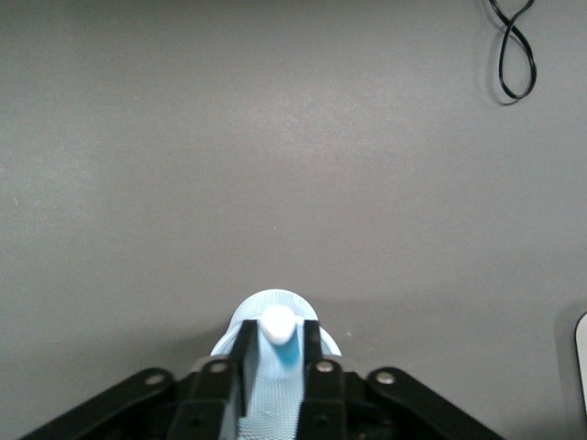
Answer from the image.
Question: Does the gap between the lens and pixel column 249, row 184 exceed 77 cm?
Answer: No.

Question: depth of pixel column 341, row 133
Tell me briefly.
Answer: Its depth is about 32.3 cm.

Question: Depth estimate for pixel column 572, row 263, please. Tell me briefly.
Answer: Its depth is about 34.8 cm.

